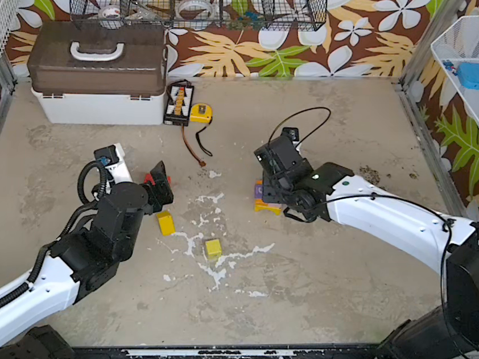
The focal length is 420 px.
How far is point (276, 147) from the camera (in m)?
0.683
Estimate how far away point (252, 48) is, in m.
1.187
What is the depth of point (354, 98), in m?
1.207
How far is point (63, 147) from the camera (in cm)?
108.1
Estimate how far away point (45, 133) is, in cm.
111.0
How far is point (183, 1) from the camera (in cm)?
99.8
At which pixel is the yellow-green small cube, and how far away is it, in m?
(214, 251), 0.887 m
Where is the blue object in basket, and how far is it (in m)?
(475, 75), 0.871 m
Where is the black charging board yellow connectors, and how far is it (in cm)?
(180, 94), 117.1 cm
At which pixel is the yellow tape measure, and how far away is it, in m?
(201, 112), 1.128 m
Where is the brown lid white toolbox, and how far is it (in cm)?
(83, 74), 98.6 cm
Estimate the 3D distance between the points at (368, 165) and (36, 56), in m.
0.853
